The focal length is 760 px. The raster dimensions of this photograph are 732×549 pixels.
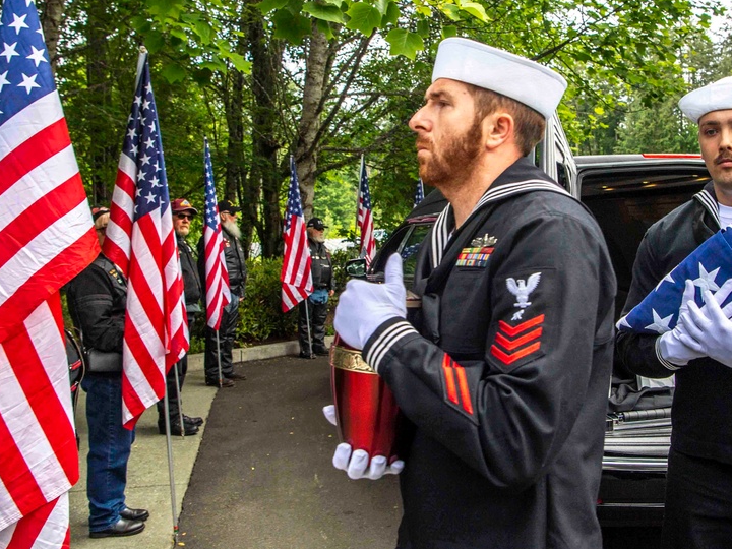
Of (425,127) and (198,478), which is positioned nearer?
(425,127)

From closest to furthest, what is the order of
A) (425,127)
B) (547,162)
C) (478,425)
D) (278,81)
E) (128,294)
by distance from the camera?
(478,425) → (425,127) → (547,162) → (128,294) → (278,81)

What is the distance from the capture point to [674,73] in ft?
41.8

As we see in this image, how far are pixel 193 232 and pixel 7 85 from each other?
53.2 ft

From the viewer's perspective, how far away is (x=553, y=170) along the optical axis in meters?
4.18

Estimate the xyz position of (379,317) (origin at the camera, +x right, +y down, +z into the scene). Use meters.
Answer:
(0.03, 0.09, 1.60)

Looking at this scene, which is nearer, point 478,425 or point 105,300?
point 478,425

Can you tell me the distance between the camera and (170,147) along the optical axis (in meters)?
14.5

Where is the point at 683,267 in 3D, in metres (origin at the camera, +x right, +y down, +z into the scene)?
(0.97, -0.02, 2.30)

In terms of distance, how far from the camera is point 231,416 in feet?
26.3

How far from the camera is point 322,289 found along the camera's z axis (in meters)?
11.6

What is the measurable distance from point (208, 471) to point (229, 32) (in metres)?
7.63

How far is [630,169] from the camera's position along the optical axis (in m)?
4.69

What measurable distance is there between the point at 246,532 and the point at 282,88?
37.9 feet

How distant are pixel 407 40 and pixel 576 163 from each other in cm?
168

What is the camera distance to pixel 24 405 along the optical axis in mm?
3046

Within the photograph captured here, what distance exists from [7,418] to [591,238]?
2.38m

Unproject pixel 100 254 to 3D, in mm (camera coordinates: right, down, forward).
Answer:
(-1783, -136, 5204)

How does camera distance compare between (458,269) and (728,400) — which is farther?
(728,400)

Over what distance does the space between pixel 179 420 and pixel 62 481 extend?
4.21 metres

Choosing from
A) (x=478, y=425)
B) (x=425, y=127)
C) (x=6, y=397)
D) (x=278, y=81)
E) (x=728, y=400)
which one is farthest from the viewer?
(x=278, y=81)

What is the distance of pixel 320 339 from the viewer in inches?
458

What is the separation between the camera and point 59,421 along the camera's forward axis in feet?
10.4
